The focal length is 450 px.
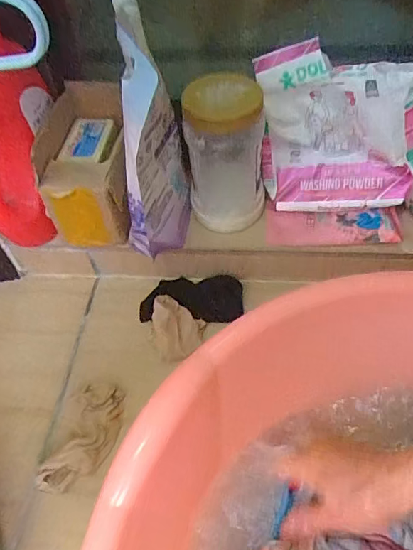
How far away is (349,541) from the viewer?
370 millimetres

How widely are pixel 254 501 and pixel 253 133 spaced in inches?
14.75

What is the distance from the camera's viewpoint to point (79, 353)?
1.945ft

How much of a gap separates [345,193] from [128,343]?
0.34 metres

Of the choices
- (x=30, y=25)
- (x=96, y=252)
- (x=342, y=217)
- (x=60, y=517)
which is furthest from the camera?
(x=96, y=252)

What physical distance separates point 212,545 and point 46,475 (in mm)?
196

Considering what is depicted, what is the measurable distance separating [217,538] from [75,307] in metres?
0.37

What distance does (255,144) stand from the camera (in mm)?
515

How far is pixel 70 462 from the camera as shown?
0.48 metres

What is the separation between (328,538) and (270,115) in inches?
17.99

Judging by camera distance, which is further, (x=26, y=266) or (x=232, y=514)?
(x=26, y=266)

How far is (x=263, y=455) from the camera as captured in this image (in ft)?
1.40

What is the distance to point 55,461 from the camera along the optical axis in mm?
476

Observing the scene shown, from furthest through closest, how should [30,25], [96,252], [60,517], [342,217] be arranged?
1. [96,252]
2. [342,217]
3. [60,517]
4. [30,25]

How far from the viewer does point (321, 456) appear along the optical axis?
39.3 cm

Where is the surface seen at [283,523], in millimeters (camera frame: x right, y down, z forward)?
(66, 214, 391)

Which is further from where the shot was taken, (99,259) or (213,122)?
(99,259)

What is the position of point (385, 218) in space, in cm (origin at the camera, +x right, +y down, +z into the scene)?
(22.3, -7.0, 56.0)

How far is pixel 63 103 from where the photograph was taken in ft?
1.99

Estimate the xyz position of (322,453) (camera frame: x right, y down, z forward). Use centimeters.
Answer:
(10.1, 15.6, 39.5)

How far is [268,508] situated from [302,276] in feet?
1.02

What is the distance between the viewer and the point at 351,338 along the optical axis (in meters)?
0.43
